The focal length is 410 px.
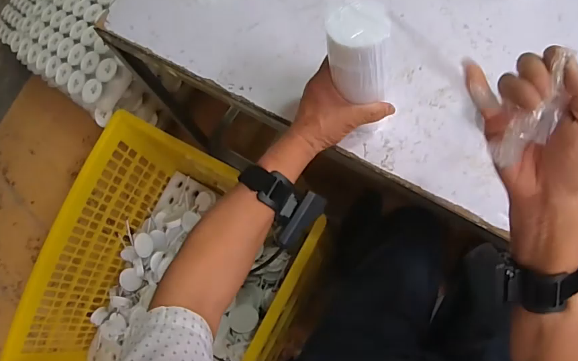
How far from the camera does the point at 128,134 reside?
1.012 meters

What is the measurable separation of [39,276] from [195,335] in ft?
2.602

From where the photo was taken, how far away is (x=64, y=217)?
909 mm

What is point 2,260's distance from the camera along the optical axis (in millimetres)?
1293

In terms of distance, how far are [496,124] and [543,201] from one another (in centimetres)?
6.6

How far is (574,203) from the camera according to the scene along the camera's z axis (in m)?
0.242

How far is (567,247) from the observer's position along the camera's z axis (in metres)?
0.253

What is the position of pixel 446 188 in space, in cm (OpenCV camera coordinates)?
(19.2, 1.0, 47.7)

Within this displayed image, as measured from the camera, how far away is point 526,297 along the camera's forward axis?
27.6 centimetres

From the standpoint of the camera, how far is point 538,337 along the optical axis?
278 millimetres

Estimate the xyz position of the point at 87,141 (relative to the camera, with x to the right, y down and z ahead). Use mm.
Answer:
(-803, -146, 1492)

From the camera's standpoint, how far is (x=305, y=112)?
0.451 meters

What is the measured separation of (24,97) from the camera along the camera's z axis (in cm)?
156.9

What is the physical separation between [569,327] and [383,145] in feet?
1.036

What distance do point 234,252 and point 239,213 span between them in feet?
0.124

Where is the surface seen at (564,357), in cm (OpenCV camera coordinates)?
(22.3, 15.2, 26.4)
